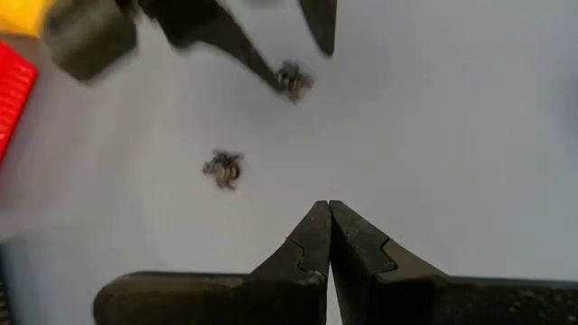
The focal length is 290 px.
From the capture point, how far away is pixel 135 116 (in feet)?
0.748

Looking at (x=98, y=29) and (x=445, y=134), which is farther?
(x=445, y=134)

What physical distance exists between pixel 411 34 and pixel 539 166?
12.1 centimetres

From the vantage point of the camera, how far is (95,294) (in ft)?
0.674

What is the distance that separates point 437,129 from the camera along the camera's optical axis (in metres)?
0.195

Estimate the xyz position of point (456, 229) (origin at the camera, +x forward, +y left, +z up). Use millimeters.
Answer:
(181, -103, -40)

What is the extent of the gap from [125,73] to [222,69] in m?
0.083

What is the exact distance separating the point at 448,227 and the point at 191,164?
179 millimetres

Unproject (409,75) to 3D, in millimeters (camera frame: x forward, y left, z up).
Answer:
(204, -83, 63)

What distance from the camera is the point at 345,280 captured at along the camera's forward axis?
3.03 inches

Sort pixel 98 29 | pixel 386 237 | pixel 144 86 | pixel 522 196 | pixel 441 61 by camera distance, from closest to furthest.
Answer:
pixel 386 237 < pixel 98 29 < pixel 522 196 < pixel 441 61 < pixel 144 86

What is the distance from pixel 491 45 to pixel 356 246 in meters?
0.207

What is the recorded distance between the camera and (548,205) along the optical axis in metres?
0.177

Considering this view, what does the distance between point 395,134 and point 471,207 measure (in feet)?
0.215

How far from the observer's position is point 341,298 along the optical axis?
0.081m

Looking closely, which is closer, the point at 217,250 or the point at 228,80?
the point at 217,250

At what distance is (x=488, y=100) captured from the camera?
19.4 centimetres

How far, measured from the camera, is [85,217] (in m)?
0.218

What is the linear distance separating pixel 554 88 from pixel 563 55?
0.98 inches

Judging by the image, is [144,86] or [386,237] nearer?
[386,237]

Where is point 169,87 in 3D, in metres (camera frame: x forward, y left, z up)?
(0.228, 0.096, 0.061)

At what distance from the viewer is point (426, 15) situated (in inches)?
8.31

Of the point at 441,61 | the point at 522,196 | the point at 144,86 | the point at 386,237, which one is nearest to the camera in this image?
the point at 386,237
